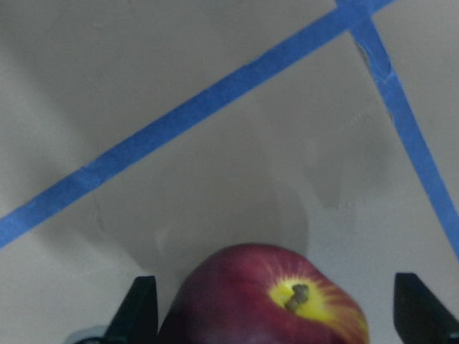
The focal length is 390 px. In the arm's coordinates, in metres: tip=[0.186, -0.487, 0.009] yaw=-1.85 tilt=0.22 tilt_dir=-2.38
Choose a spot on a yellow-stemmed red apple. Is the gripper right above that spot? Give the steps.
Yellow-stemmed red apple: at (254, 293)
Where the gripper would land: (272, 283)
Error right in the image ≈ -0.009 m
Error up in the image ≈ 0.002 m
Image right, in the arm's axes = (cos(yaw), sin(yaw)) = (cos(-1.85), sin(-1.85)) = (-0.276, -0.961)
Image up, in the arm's axes = (-sin(yaw), cos(yaw)) = (0.961, -0.276)
Move = error right * image right + error up * image up = -0.009 * (-0.276, -0.961) + 0.002 * (0.961, -0.276) = (0.004, 0.008) m
Target = tip + move = (0.186, -0.487) + (0.004, 0.008) = (0.190, -0.479) m
Length of the move = sqrt(0.004^2 + 0.008^2) = 0.009 m
Lined up (within 0.02 m)? 0.009 < 0.02, so yes
